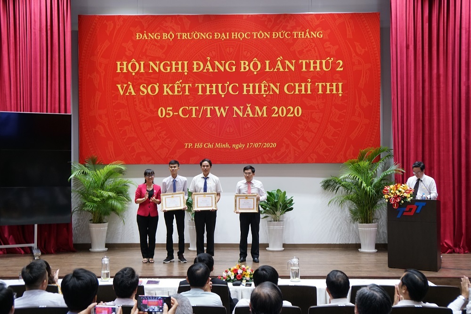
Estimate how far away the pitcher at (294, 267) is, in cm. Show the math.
Opposite edges: (293, 257), (294, 281)
True size ≈ 26.7 cm
Size in the image = sqrt((294 - 293)^2 + (281 - 257)^2) = 24 px
Focal length ≈ 550 px
Distance from the camera = focal length * true size / size in the image = 550 * 26.7 / 24 = 611.9 cm
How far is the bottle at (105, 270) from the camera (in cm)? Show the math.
Opposite edges: (105, 255), (105, 281)
True size ≈ 29.3 cm
Size in the image = 281 - 255 = 26 px
Distance from the camera = focal length * true size / size in the image = 550 * 29.3 / 26 = 619.8 cm
